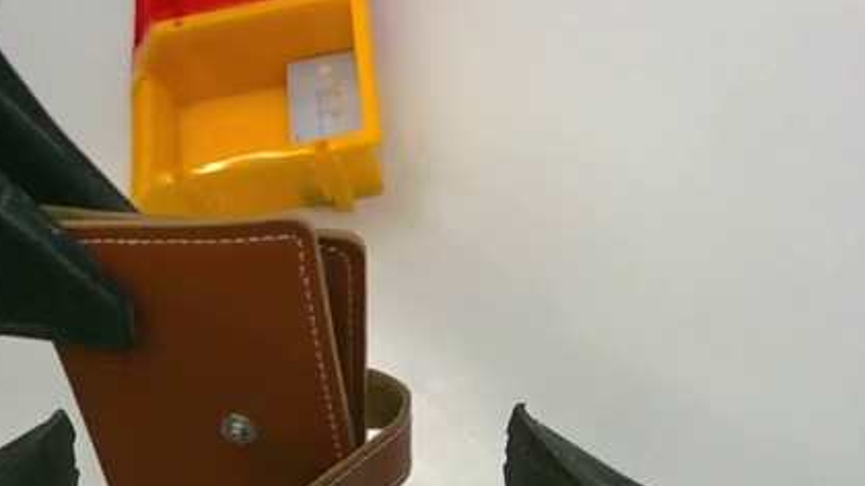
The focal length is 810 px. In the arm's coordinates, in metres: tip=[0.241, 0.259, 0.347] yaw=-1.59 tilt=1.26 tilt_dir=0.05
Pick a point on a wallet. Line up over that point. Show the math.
Wallet: at (248, 439)
Going straight down, the gripper lands at: (330, 480)
Offset right in the picture ≈ -0.018 m
Offset up in the picture ≈ 0.010 m
Picture right, in the arm's axes = (cos(yaw), sin(yaw)) = (cos(-1.59), sin(-1.59)) = (-0.019, -1.000)
Picture up, in the arm's axes = (-sin(yaw), cos(yaw)) = (1.000, -0.019)
Move = offset right · picture right + offset up · picture up = -0.018 · (-0.019, -1.000) + 0.010 · (1.000, -0.019) = (0.010, 0.018) m
Target = tip + move = (0.241, 0.259) + (0.010, 0.018) = (0.251, 0.277) m
Length of the move = √(0.010² + 0.018²) = 0.021 m
Lined up before the move (within 0.02 m)? 0.021 ≥ 0.02, so no
